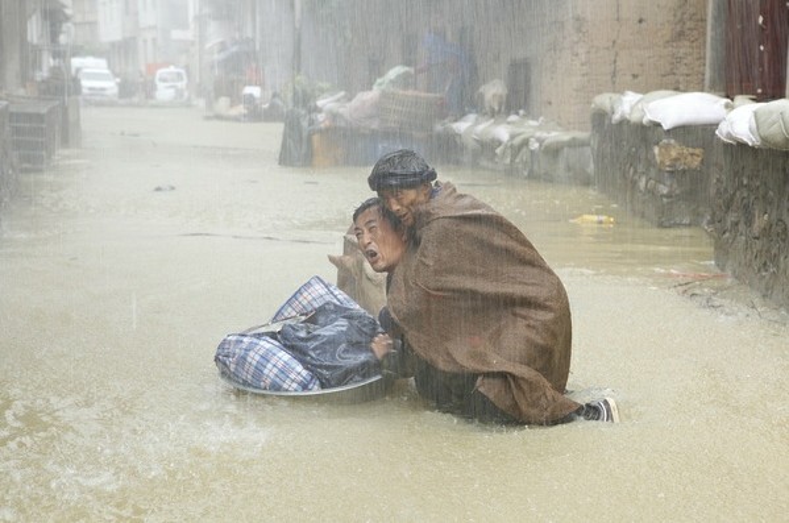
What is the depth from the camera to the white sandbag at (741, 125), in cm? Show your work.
Edges: (715, 131), (757, 131)
Physical span across the line of sight ≈ 25.7 cm
Apparent span = 757 - 715 = 42 px
Focal length ≈ 1090 px
Distance = focal length · physical span / apparent span = 1090 · 25.7 / 42 = 667.0 cm
